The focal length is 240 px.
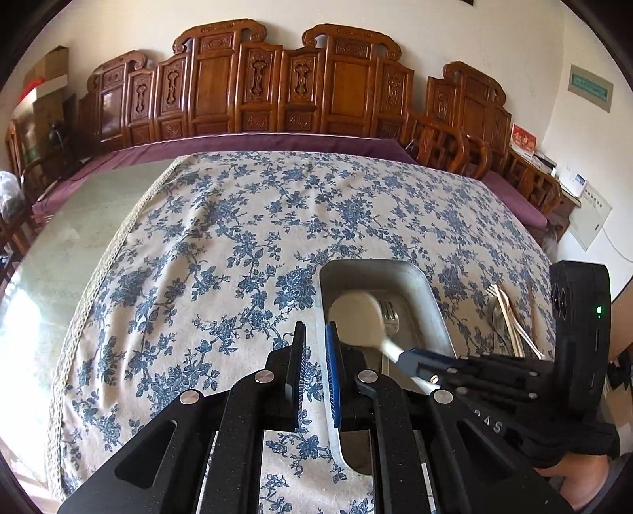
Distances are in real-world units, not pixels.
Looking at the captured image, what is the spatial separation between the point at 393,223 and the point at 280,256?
8.40 inches

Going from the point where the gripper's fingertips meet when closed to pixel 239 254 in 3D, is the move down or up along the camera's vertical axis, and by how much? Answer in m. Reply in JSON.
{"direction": "up", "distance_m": 0.055}

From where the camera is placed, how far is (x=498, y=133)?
1.079 meters

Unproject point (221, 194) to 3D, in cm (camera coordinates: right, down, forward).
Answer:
(-18.0, -14.2, 42.3)

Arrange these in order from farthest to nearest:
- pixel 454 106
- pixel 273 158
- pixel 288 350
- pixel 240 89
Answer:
pixel 454 106 → pixel 240 89 → pixel 273 158 → pixel 288 350

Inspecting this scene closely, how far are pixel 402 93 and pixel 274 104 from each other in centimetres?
68.4

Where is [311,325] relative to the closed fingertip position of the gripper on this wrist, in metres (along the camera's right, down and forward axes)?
(-0.005, 0.027, 0.130)

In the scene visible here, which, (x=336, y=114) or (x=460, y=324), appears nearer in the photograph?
(x=460, y=324)

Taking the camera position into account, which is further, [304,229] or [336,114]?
[336,114]

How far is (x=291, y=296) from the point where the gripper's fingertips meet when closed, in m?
0.157

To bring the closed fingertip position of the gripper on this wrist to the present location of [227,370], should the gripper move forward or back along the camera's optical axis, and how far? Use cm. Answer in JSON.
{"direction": "forward", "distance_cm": 8.5}

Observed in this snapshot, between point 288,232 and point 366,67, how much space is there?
116.6 cm

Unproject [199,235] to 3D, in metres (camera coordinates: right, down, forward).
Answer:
(-0.177, -0.050, 0.337)

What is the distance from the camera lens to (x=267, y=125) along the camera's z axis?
1064 mm

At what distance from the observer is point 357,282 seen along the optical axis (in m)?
0.283

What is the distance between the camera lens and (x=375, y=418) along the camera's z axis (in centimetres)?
6.1

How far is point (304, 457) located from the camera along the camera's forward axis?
0.165m

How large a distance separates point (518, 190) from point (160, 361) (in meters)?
1.780

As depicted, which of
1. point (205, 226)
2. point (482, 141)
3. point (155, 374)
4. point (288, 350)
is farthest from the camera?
point (482, 141)

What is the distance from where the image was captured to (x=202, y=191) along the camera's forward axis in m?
0.429

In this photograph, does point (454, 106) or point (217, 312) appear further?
point (454, 106)

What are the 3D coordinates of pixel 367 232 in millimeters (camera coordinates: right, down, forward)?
(82, -58, 377)

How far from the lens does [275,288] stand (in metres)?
0.291

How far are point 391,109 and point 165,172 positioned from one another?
1.138 m

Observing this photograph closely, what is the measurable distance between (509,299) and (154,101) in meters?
1.658

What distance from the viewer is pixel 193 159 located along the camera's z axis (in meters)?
0.528

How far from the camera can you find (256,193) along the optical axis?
17.12 inches
